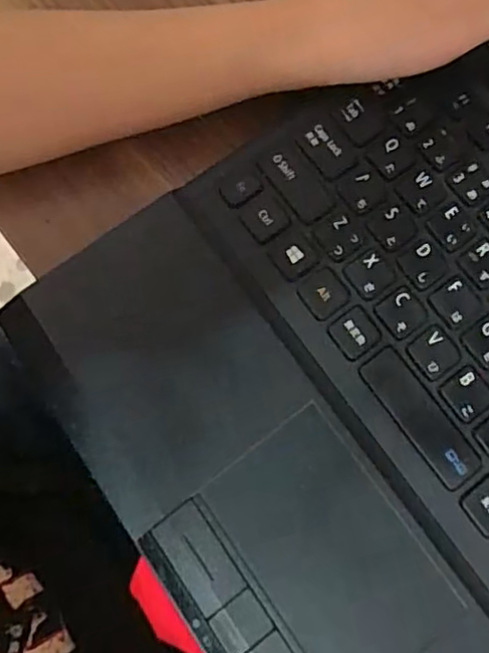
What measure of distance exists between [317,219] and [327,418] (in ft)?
0.251

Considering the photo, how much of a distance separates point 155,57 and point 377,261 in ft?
0.393

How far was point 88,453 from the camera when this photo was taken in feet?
0.799

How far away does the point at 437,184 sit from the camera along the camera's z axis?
0.790ft

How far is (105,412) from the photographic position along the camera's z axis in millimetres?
244

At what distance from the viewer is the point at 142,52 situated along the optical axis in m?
0.240

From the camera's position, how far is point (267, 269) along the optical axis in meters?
0.244

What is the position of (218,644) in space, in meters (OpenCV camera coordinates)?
(-0.006, 0.102, 0.227)

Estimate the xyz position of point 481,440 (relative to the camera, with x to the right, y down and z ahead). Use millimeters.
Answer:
(87, 39, 225)

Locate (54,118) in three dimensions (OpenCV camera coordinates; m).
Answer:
(-0.075, -0.086, 0.253)

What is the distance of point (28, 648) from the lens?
36.5cm

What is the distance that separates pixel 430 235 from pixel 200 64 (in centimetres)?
11.5

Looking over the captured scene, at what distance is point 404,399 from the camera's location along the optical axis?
0.755 ft

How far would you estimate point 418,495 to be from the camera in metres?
0.228

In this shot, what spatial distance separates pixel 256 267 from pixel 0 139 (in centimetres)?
11.8

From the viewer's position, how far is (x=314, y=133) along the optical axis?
249 millimetres

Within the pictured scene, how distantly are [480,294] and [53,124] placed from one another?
0.602ft
